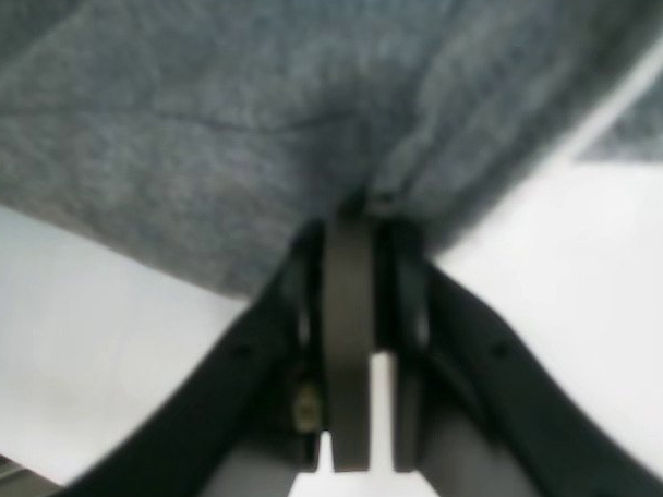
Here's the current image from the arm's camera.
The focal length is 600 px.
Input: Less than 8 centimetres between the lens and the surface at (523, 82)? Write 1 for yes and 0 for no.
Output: 0
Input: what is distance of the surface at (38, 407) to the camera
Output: 20.0 centimetres
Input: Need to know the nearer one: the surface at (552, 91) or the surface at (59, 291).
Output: the surface at (552, 91)
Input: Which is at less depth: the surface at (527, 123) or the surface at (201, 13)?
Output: the surface at (527, 123)
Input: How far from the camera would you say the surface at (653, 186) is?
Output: 10.6 centimetres
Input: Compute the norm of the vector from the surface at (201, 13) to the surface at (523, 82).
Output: 7.4 centimetres
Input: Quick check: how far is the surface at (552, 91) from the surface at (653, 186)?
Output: 2.5 centimetres
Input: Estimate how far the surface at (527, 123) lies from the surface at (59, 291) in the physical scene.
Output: 15.0 centimetres
